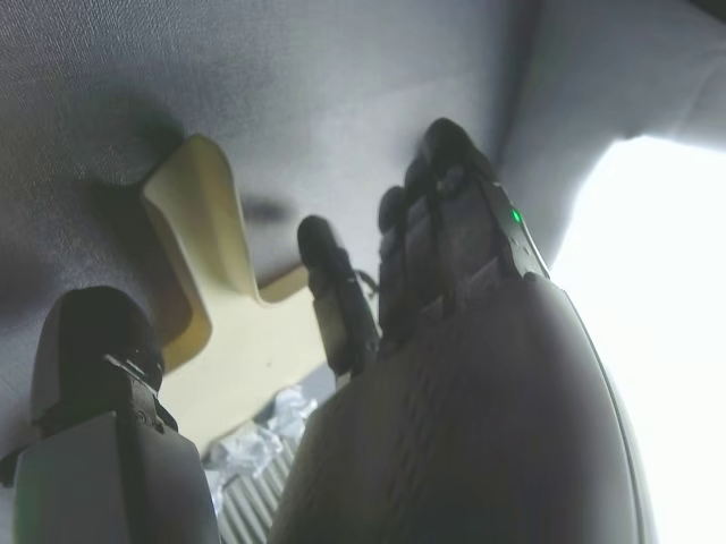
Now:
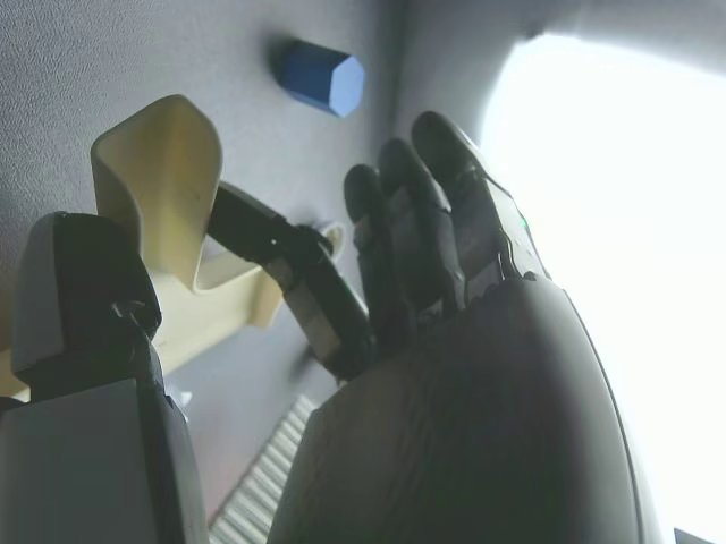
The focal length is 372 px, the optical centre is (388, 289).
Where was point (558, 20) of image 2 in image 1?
[656, 128]
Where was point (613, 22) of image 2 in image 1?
[705, 132]
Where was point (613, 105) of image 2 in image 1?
[702, 197]
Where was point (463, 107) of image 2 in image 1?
[558, 186]
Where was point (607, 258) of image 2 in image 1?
[691, 328]
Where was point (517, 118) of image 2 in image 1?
[610, 199]
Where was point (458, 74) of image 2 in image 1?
[557, 160]
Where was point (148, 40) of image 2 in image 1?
[348, 153]
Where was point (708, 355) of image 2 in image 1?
out of view
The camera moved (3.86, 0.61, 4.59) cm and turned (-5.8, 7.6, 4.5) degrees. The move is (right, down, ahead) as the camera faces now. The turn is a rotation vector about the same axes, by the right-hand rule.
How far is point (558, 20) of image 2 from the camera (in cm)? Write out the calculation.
Same point in image 1: (656, 128)
Lens distortion: small
Corrected for the turn = (656, 128) rotated by (5.8, -7.6, -4.5) degrees = (584, 78)
Shift in y = 78 − 20 = 58 px
Pixels from centre = 78 − 289 = -211 px
Depth = (focal length × move down − pixels from centre × move ahead) ÷ shift = (372 × 0.61 − (-211) × 4.59) ÷ 58 = (226.92 − (-968.49)) ÷ 58 = 1195.41 ÷ 58 = 20.6 cm
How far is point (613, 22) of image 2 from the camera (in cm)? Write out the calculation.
Same point in image 1: (705, 132)
Lens distortion: small
Corrected for the turn = (705, 132) rotated by (5.8, -7.6, -4.5) degrees = (627, 81)
Shift in y = 81 − 22 = 59 px
Pixels from centre = 81 − 289 = -208 px
Depth = (focal length × move down − pixels from centre × move ahead) ÷ shift = (372 × 0.61 − (-208) × 4.59) ÷ 59 = (226.92 − (-954.72)) ÷ 59 = 1181.64 ÷ 59 = 20.0 cm
